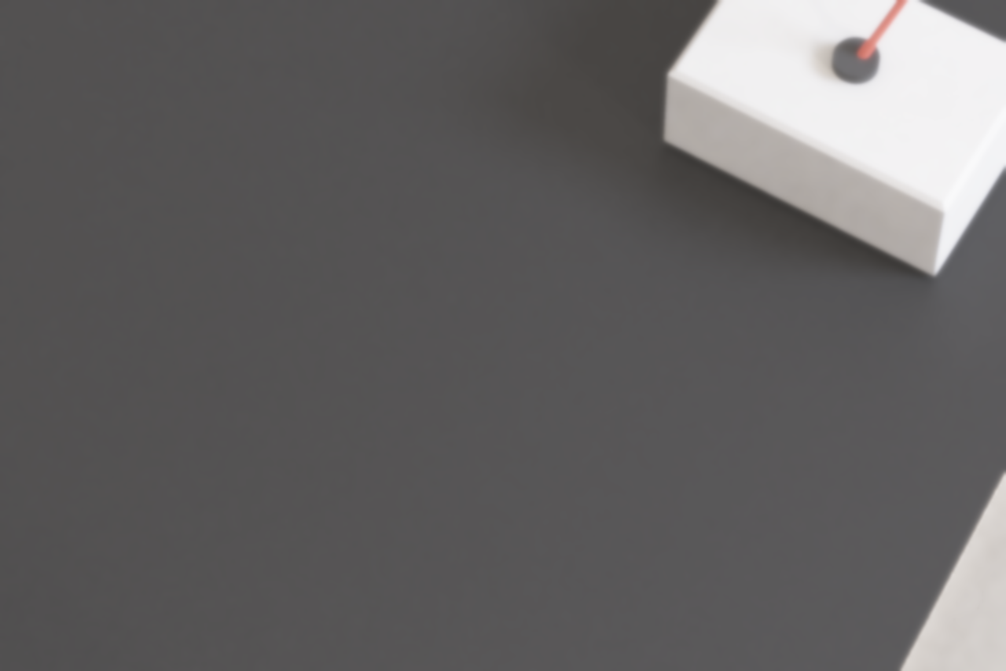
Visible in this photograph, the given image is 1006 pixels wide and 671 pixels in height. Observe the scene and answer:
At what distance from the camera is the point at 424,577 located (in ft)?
4.107

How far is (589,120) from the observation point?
133.5cm

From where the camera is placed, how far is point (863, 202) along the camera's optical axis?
129.0 centimetres

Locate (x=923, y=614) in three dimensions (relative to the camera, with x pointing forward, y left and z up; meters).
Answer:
(1.244, -0.134, -0.089)

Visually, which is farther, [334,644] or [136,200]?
[136,200]

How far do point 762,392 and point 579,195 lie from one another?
9.6cm

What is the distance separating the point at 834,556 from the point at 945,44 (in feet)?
0.581

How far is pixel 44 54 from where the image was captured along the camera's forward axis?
1.350m

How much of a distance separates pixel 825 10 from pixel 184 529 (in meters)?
0.274

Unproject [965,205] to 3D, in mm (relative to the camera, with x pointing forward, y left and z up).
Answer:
(1293, -153, 43)

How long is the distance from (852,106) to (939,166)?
1.41 inches

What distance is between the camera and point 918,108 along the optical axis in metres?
1.284

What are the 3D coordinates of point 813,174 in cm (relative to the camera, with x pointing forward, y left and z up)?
(129.3, -10.3, 5.3)

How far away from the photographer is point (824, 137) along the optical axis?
4.195 feet

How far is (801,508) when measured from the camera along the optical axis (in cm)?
126.3

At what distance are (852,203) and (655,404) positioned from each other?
0.094 meters

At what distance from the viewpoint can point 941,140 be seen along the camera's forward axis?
1278mm

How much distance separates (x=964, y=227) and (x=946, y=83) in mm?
53

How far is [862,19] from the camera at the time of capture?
1301 mm
